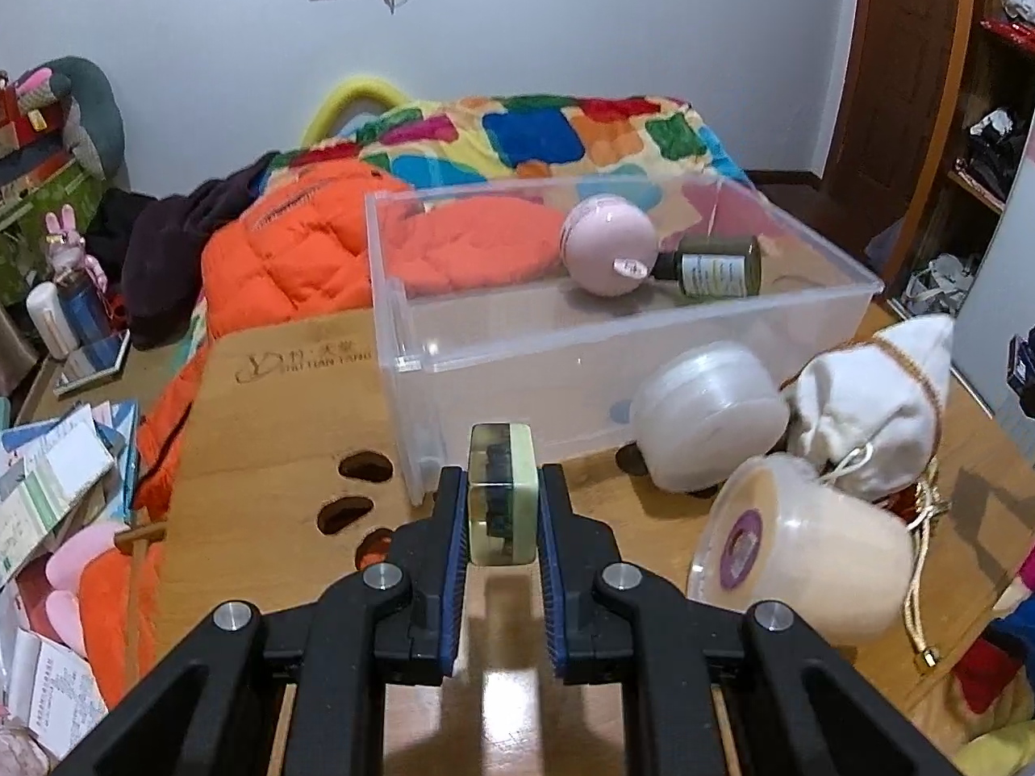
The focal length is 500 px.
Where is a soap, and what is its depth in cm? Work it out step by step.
Pixel: (502, 495)
Opposite edges: (467, 495), (538, 494)
Size in pixels = sqrt((538 - 467)^2 + (495 - 494)^2) = 71 px
True size ≈ 1.5 cm
Distance = focal length * true size / size in pixels = 500 * 1.5 / 71 = 10.6 cm
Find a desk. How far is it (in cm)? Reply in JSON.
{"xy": [280, 431], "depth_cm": 23.5}
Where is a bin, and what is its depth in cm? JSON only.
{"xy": [586, 351], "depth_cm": 17.6}
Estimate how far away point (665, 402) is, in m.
0.182
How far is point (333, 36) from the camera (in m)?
1.293
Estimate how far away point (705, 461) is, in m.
0.185
